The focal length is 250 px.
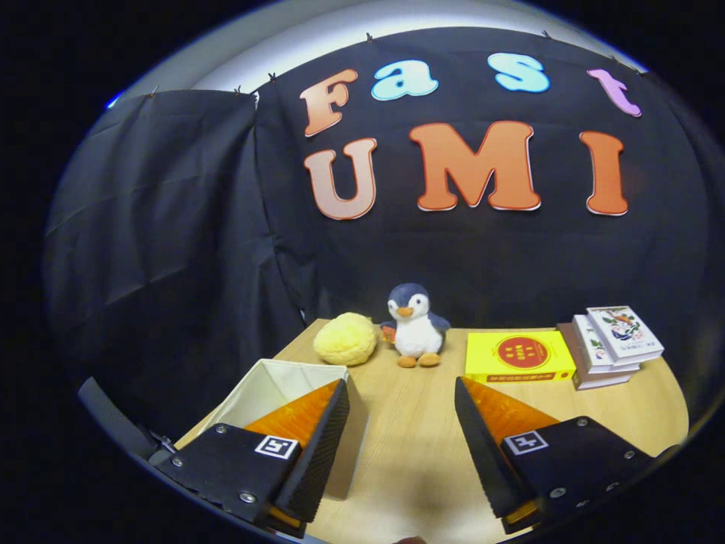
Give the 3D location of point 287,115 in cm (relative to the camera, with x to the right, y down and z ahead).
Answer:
(-36.5, -79.1, 84.8)

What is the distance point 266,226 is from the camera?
107.6cm

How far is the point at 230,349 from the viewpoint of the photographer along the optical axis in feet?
3.15

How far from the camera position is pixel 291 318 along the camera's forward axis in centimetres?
120.2

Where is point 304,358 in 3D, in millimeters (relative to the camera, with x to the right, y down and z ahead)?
(-182, 295, 694)

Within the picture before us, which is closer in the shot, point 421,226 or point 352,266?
point 421,226

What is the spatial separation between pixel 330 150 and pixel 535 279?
2.844 ft

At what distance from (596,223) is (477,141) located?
0.45 m

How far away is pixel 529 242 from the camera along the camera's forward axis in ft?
1.95

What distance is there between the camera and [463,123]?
0.56 m

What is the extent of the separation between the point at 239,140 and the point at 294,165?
378 mm

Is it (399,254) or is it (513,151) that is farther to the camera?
(399,254)

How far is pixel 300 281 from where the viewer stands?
114.8cm

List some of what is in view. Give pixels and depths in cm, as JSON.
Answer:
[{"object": "yellow box", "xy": [519, 356], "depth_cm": 46.4}, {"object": "plush penguin", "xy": [416, 326], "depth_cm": 57.8}, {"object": "storage box", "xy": [276, 382], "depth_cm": 43.7}, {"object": "wooden table", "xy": [406, 423], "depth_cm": 40.1}, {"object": "yellow plush ball", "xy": [345, 339], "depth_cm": 59.7}]

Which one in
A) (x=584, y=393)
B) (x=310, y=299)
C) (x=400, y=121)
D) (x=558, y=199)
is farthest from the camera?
(x=310, y=299)

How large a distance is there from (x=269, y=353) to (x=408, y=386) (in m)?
0.83

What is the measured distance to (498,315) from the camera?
71.7 cm

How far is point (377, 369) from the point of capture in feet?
1.93
